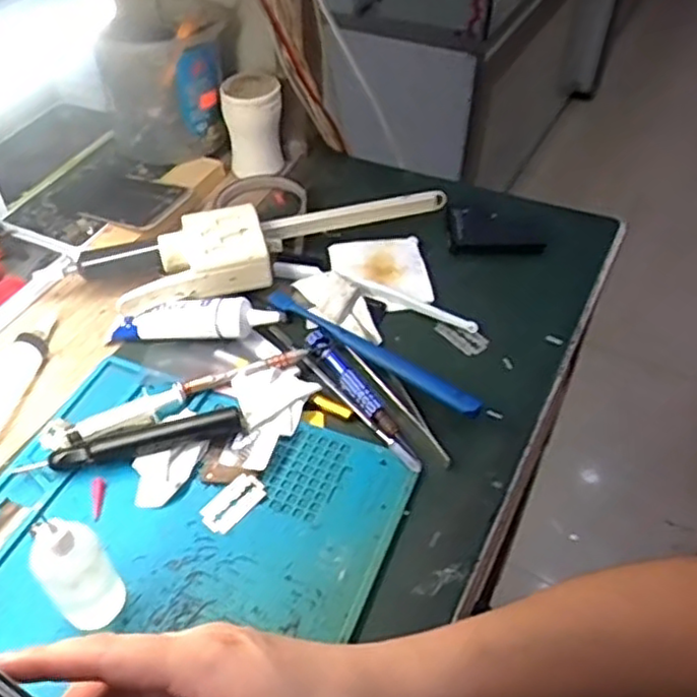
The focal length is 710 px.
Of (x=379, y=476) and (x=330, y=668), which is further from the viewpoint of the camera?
(x=379, y=476)

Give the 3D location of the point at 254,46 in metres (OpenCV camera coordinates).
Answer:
(-0.091, -0.287, 0.694)

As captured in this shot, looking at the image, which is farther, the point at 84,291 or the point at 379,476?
the point at 84,291

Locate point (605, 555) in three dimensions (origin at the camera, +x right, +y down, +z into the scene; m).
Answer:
(0.467, 0.378, 1.299)

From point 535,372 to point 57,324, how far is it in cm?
37.3

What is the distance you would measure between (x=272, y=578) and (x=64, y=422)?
189mm

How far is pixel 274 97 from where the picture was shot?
66.5 centimetres

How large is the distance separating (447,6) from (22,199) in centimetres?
86.9

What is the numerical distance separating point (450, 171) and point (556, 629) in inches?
49.57

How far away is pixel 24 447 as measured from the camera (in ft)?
1.534

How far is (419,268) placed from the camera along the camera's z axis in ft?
1.958

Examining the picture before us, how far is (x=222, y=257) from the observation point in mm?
544

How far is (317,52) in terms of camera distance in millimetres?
635

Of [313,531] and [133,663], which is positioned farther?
[313,531]

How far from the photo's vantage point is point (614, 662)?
0.335 metres

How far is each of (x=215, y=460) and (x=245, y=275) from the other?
0.162 meters

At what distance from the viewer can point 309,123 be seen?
69.9 cm

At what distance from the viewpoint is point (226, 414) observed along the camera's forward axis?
1.489ft

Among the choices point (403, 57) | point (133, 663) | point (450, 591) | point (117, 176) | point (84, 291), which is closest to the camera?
point (133, 663)

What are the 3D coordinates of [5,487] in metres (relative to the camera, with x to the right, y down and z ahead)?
(-0.220, 0.089, 0.440)

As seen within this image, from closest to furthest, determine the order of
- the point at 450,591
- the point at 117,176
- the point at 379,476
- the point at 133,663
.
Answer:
1. the point at 133,663
2. the point at 450,591
3. the point at 379,476
4. the point at 117,176

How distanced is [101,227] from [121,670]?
1.474 ft

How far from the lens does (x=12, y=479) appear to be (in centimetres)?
44.2
